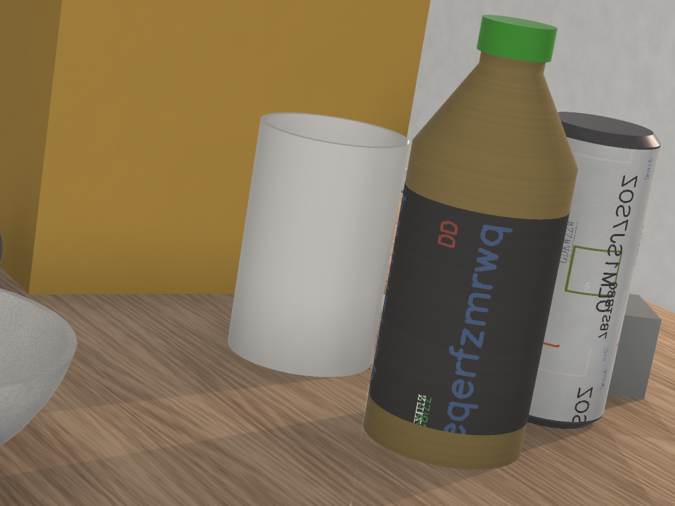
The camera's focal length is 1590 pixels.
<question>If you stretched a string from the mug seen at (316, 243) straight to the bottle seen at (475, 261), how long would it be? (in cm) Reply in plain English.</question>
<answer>Roughly 10.6 cm in a straight line.</answer>
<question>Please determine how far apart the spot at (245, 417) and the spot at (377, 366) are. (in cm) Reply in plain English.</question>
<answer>Best guess: 5.9 cm.</answer>
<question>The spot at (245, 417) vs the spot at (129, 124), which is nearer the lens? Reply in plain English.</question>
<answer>Looks like the spot at (245, 417).</answer>
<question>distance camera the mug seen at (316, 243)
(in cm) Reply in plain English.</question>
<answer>Estimated at 70.1 cm.</answer>
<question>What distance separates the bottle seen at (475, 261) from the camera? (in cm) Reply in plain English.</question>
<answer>Estimated at 61.6 cm.</answer>
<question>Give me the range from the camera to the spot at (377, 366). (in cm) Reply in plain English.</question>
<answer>It's about 65.4 cm away.</answer>
